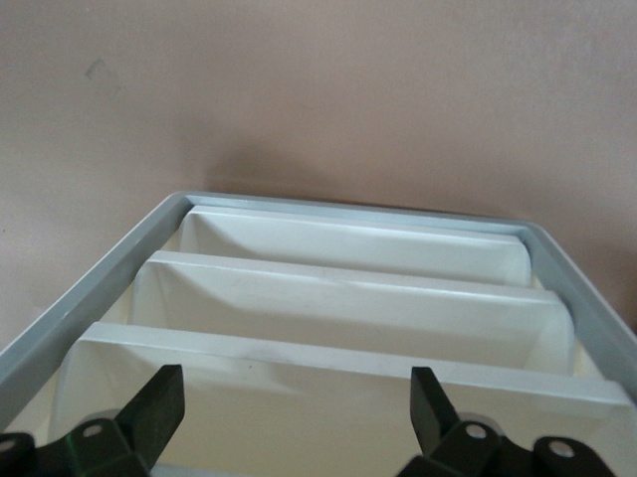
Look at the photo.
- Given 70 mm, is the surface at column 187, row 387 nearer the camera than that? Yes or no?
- no
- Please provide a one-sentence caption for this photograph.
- A grey-rimmed unit with white, slanted compartments stands against a plain pinkish-beige surface.
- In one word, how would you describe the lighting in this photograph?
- Dim
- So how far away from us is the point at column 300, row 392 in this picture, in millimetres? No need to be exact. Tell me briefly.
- Its depth is about 175 mm.
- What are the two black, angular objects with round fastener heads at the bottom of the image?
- Gripper fingers
